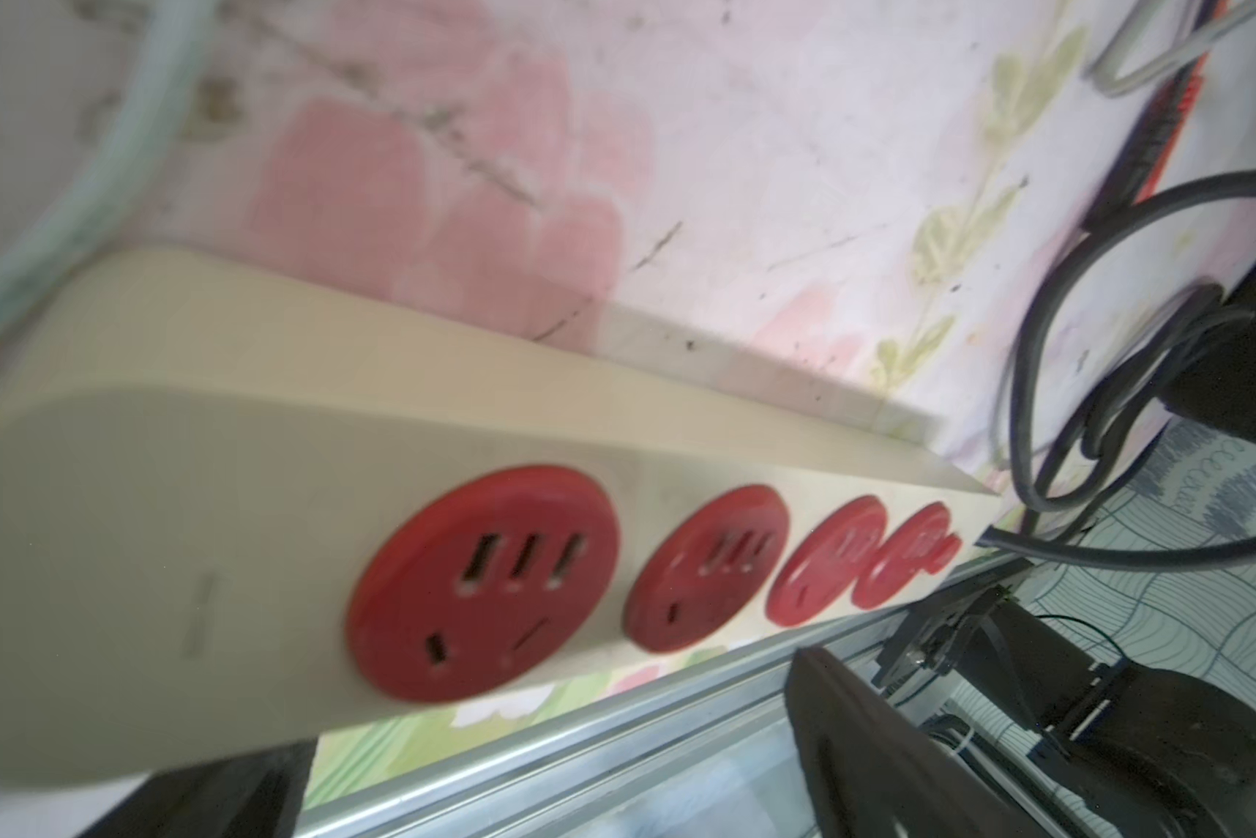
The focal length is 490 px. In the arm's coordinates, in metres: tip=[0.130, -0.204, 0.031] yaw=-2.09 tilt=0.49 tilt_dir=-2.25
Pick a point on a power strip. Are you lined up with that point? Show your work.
Power strip: pixel (309, 509)
Spot straight below the gripper: (508, 584)
Gap right in the image ≈ -0.030 m
Gap up in the image ≈ 0.060 m
Image right, in the arm's axes = (cos(yaw), sin(yaw)) = (cos(-2.09), sin(-2.09)) = (-0.496, -0.868)
Image up, in the arm's axes = (-sin(yaw), cos(yaw)) = (0.868, -0.496)
Move = gap right * image right + gap up * image up = -0.030 * (-0.496, -0.868) + 0.060 * (0.868, -0.496) = (0.067, -0.004) m
New position = tip + move = (0.130, -0.204) + (0.067, -0.004) = (0.197, -0.208) m
Length of the move = sqrt(0.067^2 + (-0.004)^2) = 0.067 m
Lined up (within 0.02 m)? 0.067 >= 0.02, so no
